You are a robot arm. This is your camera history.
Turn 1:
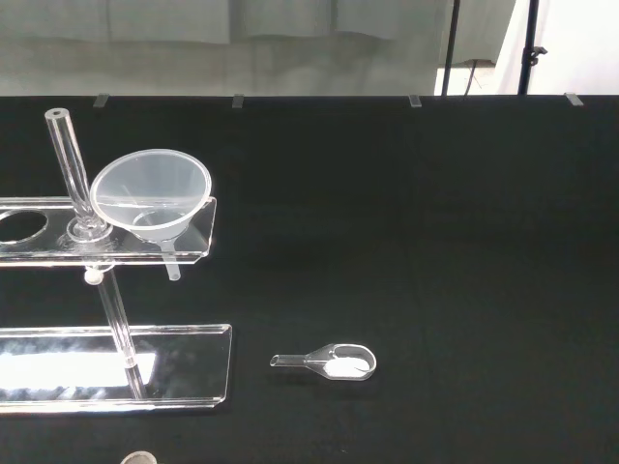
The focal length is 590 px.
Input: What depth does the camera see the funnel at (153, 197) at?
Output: about 49.0 cm
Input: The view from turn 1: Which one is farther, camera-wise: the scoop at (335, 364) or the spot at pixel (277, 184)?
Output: the spot at pixel (277, 184)
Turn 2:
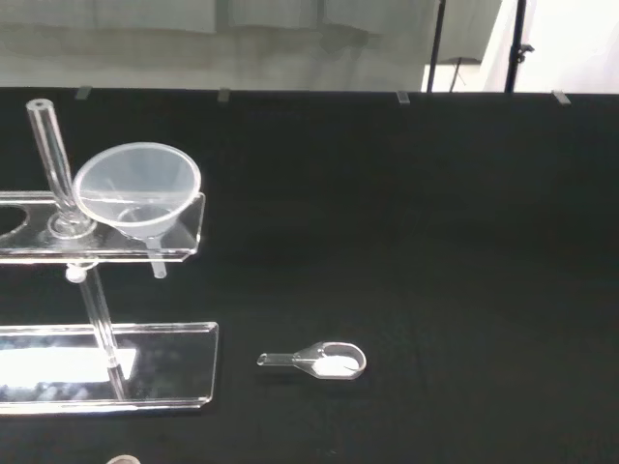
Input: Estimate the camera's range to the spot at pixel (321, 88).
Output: about 125.7 cm
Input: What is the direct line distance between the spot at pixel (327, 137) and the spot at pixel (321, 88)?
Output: about 37.4 cm
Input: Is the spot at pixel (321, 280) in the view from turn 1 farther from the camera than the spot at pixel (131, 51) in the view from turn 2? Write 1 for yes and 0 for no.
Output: 0
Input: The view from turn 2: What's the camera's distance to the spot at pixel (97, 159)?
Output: about 45.4 cm
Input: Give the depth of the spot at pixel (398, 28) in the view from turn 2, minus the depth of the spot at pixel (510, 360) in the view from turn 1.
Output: 58.3 cm
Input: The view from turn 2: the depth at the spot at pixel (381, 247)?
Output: about 73.0 cm
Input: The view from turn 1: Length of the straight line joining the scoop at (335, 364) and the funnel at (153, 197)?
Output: about 24.8 cm
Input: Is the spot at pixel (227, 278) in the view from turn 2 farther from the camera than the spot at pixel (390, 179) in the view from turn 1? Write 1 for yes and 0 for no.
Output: 0
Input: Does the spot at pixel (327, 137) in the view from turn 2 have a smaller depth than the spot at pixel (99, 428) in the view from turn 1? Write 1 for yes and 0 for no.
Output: 0
